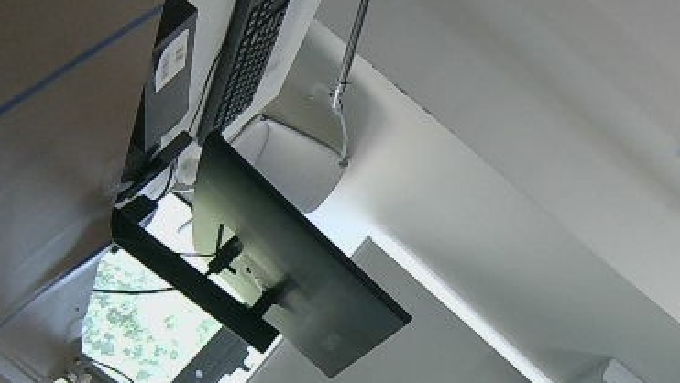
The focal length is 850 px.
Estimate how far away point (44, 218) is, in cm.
81.7
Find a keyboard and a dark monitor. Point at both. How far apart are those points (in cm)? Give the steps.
Keyboard: at (263, 0), depth: about 120.0 cm
Dark monitor: at (329, 308), depth: about 111.3 cm
Difference across the image: about 44.4 cm
Depth difference = 120.0 - 111.3 = 8.7 cm
Straight-line distance = sqrt(difference across the image^2 + depth difference^2) = sqrt(44.4^2 + 8.7^2) = 45.2 cm
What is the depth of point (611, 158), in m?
2.504
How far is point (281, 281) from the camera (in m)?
1.152
